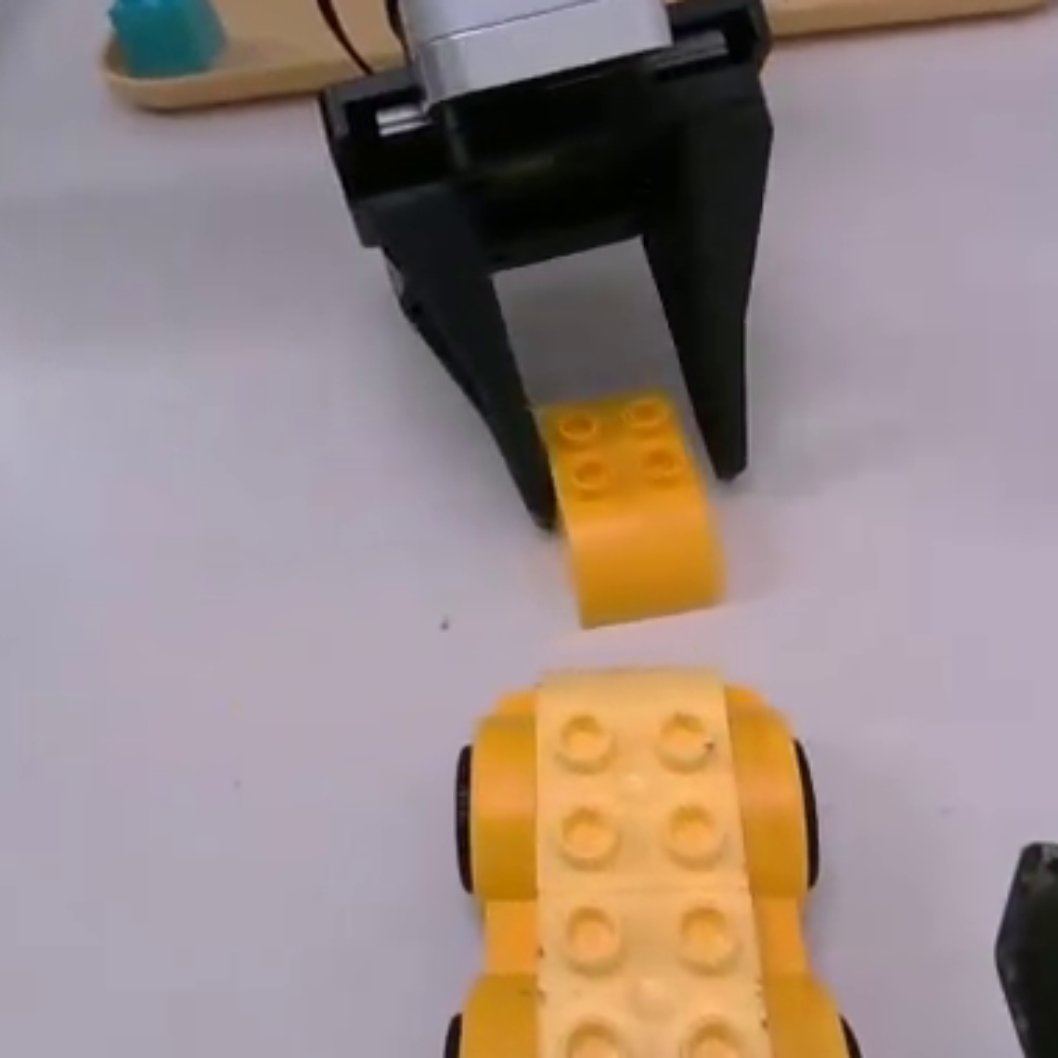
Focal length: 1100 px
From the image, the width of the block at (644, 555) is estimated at 32 millimetres.
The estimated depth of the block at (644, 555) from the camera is 235 millimetres.
